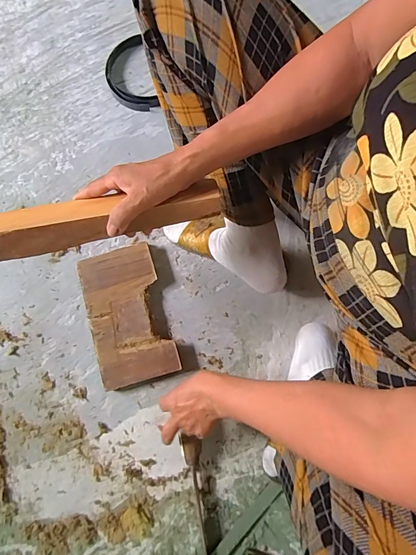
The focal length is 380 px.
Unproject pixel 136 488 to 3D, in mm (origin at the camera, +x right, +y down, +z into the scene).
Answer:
(-106, 305, 577)

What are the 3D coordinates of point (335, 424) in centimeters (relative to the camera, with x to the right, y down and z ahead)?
(10.0, 11.4, 31.6)

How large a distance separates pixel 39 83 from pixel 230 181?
495 mm

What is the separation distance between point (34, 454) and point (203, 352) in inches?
11.70

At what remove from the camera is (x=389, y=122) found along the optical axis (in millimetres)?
243

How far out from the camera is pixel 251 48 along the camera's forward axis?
0.379 metres

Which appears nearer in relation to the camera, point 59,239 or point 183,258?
point 59,239

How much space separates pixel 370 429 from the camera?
0.969 ft

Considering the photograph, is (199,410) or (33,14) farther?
(33,14)

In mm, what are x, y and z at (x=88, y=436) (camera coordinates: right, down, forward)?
(-184, 240, 591)

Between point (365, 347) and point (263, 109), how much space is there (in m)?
0.256

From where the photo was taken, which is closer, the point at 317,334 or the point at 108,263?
the point at 317,334

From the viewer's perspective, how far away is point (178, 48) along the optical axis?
0.386 metres

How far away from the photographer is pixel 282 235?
650 mm

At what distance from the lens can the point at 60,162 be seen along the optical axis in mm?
674

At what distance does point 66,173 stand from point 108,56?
26.3 centimetres

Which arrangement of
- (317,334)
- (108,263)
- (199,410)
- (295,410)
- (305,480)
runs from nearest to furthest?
(295,410)
(305,480)
(199,410)
(317,334)
(108,263)

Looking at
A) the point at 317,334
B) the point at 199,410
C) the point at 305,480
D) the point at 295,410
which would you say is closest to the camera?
the point at 295,410

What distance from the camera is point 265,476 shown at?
23.04 inches

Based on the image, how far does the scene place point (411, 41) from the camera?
23.3 centimetres

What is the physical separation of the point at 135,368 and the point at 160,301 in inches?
4.44

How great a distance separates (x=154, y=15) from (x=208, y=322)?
0.437 metres

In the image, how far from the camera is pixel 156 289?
636 millimetres
